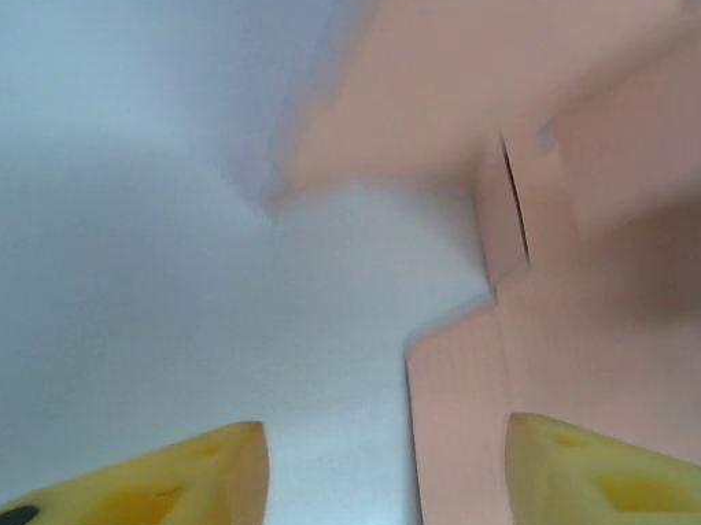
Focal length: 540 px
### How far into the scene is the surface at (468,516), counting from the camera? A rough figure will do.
It's about 0.17 metres away.

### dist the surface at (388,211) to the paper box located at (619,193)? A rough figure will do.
Around 0.07 metres.

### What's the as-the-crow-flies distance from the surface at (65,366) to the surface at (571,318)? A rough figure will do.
Looks like 0.17 metres.

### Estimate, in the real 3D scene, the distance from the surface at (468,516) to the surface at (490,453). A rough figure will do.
Around 0.02 metres, point to point.

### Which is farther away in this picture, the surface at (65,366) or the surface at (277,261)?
Farther: the surface at (277,261)

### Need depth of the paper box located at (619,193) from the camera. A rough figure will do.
0.15 metres or so.

